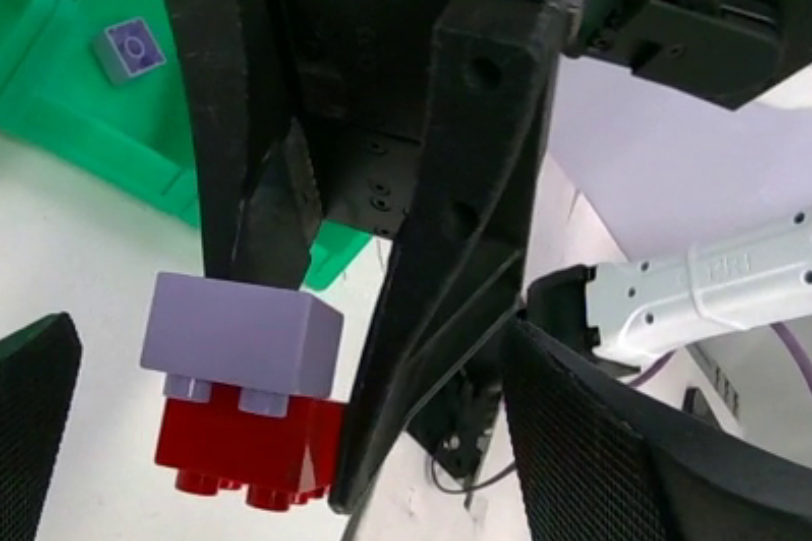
<question>Could a small rightward step, from the camera's view, help line the gripper up with the small purple brick at (133, 49)?</question>
<answer>No.</answer>
<question>Would at least one of these be false in the camera view: 'the small purple brick at (133, 49) is right of the gripper', 'the gripper is left of the small purple brick at (133, 49)'?</question>
<answer>Yes.</answer>
<question>If the red brick at (253, 448) slid sideways at a constant speed, which way, right or left, would get it out of the photo later?</question>
<answer>Right.</answer>
<question>If a sensor reports each object's distance from the lens in meters, which reading would be higher, the small purple brick at (133, 49) or the red brick at (253, 448)?</question>
<answer>The small purple brick.</answer>
<question>If you had to point to where the red brick at (253, 448) is, would you point right or left of centre?</question>
<answer>Left.</answer>
